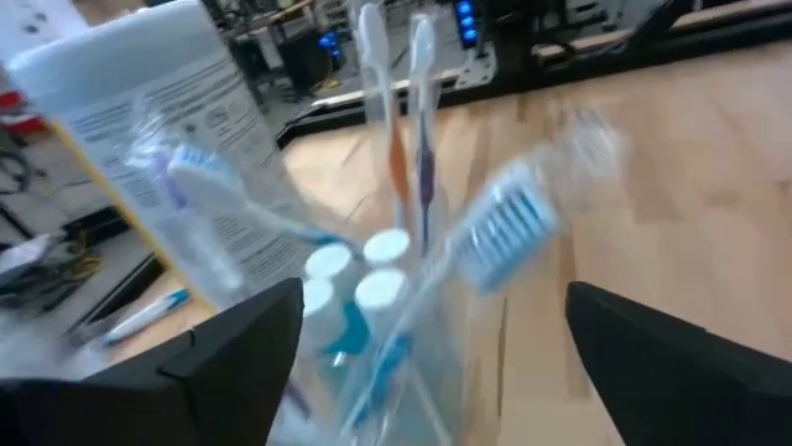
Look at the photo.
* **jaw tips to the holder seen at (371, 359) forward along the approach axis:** 0.04 meters
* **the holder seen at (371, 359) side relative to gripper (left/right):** left
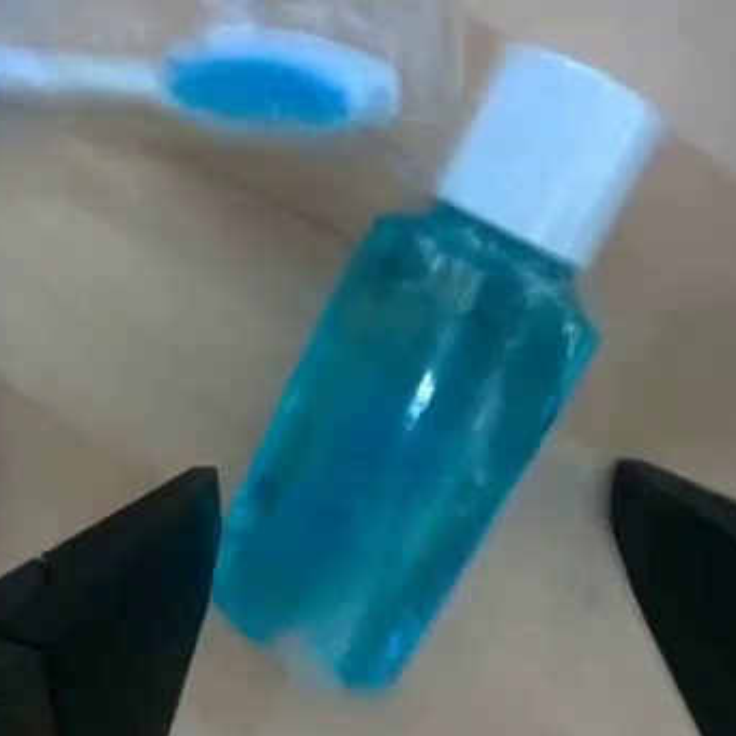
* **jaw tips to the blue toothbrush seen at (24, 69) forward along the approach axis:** 0.03 meters
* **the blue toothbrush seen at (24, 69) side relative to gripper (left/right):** left
